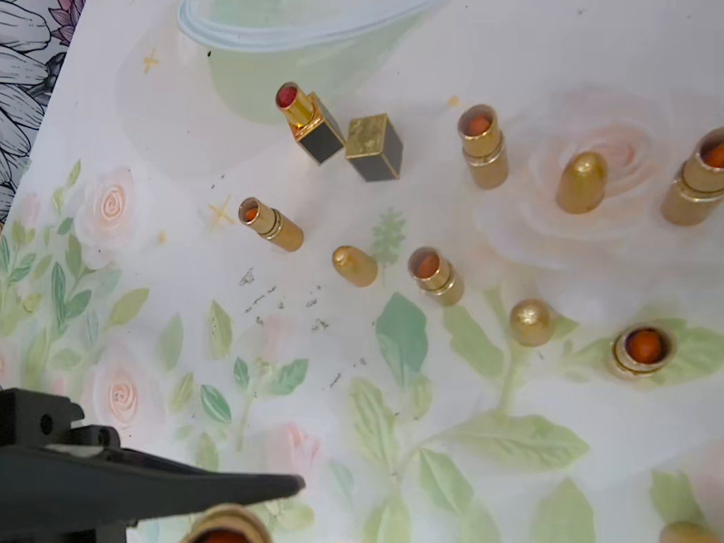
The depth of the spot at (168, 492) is 10.5 cm.
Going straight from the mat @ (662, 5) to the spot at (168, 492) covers 32.0 cm.
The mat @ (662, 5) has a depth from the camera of 29.5 cm.
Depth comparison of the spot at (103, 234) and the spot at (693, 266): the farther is the spot at (103, 234).
